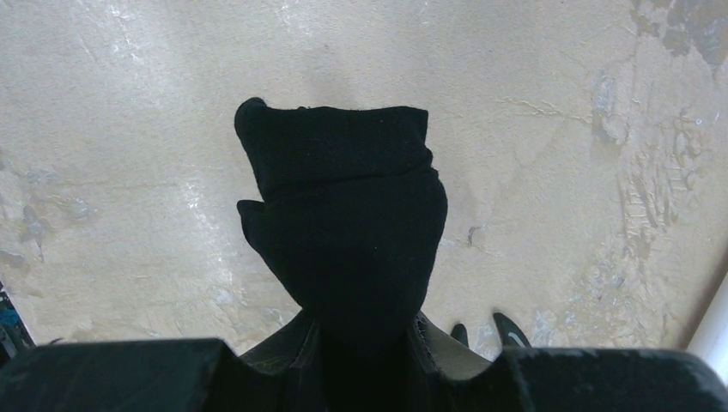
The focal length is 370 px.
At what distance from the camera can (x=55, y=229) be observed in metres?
0.196

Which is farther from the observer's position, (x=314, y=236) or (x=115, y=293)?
(x=115, y=293)

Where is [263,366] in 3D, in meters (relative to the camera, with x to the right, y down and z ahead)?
(-0.021, 0.030, 0.073)

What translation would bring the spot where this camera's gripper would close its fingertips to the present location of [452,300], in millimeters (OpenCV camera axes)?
(54, 21, 89)

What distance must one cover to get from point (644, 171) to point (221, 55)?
26.3cm

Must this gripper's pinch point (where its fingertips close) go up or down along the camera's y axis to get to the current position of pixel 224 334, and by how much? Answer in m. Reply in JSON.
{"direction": "down", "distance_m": 0.037}

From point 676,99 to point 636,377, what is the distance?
0.899 ft

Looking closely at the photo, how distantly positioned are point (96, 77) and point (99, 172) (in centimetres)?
4.8

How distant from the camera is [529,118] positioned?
220 millimetres

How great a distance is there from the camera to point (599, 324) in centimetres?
25.3

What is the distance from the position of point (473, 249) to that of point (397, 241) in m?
0.141

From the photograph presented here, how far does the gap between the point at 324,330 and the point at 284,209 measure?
35 millimetres

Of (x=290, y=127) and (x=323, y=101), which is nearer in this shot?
(x=290, y=127)

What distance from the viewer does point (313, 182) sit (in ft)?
0.326

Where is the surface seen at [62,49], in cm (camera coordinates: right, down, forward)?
(-15.2, -8.0, 18.2)

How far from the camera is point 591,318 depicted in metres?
0.251

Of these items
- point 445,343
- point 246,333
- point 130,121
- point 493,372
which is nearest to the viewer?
point 493,372

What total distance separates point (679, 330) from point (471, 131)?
0.213 m

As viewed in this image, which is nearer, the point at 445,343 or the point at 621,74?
the point at 445,343

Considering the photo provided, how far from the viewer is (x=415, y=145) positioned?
0.104m

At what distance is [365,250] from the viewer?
10.0 centimetres

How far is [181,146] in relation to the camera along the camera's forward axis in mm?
197

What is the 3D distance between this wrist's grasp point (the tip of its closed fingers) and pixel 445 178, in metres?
0.103

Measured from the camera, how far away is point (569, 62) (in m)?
0.217

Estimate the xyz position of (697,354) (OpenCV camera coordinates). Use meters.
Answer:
(0.219, 0.096, 0.247)

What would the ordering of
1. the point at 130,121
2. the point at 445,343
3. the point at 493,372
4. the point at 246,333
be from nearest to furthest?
the point at 493,372 → the point at 445,343 → the point at 130,121 → the point at 246,333

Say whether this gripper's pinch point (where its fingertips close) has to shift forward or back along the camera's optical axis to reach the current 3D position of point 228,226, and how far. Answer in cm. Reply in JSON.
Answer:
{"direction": "forward", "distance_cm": 6.2}
